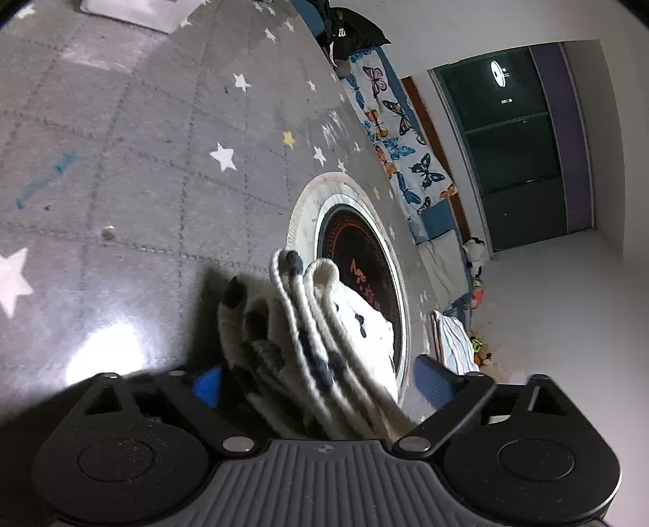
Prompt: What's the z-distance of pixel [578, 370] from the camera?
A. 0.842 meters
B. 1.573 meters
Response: B

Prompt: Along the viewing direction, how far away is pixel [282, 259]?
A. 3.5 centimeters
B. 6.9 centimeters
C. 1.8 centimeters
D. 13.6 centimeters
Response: D

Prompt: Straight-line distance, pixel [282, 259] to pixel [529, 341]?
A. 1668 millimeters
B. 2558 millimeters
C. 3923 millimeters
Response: B

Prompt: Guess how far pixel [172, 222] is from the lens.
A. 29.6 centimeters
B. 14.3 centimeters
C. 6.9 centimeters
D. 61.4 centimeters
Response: B

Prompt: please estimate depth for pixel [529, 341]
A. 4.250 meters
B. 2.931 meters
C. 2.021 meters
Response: C

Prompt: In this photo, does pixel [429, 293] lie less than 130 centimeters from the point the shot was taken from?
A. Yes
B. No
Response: A

